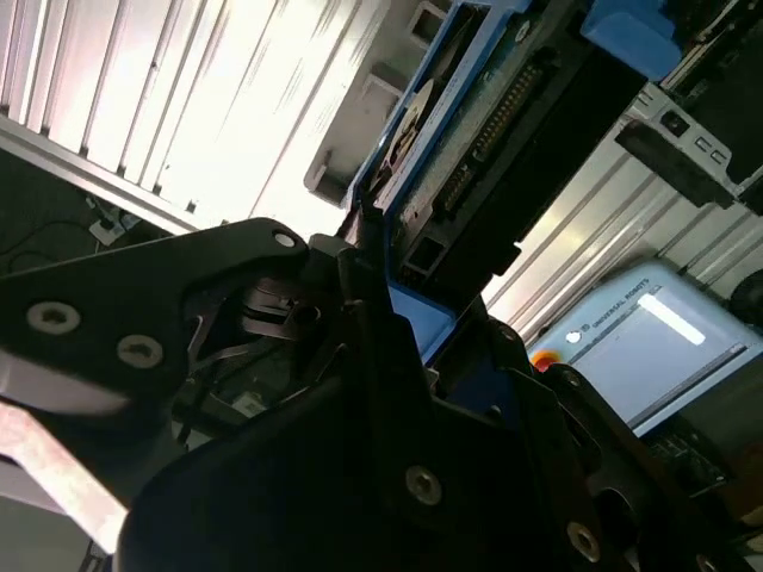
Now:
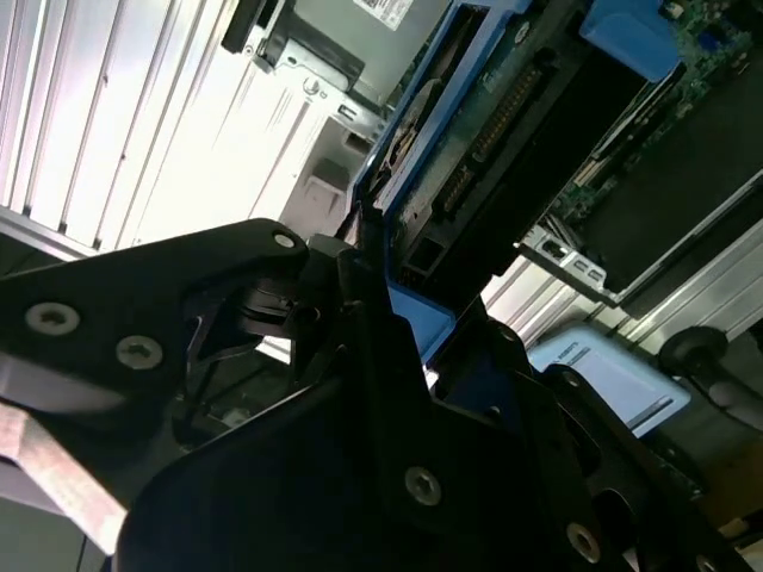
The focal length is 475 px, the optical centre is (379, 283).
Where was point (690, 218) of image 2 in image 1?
out of view
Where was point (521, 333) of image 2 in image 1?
[582, 273]
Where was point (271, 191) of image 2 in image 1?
[318, 104]
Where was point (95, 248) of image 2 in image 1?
[120, 174]
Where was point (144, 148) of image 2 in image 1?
[179, 52]
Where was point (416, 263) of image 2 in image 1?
moved
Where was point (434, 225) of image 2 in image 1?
moved
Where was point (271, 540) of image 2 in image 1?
on the gripper
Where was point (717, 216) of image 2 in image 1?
out of view
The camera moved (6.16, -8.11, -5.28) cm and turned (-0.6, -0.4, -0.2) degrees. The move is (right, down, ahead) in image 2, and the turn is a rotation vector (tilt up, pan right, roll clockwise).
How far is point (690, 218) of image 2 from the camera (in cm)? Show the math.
Same point in image 1: out of view, so can't triangulate
Depth by eye ≈ 34.6 cm
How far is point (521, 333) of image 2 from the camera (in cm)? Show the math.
Same point in image 1: (582, 273)
Lens distortion: small
Without the rotation = (582, 273) rotated by (0.6, 0.4, 0.2) degrees = (586, 269)
Shift in x = 586 - 521 = 65 px
Pixels from centre = 586 - 379 = 207 px
Depth = (focal length * move right - pixels from centre * move ahead) / shift = (475 * 6.16 - 207 * (-5.28)) / 65 = (2926 - (-1092.96)) / 65 = 4018.96 / 65 = 61.8 cm
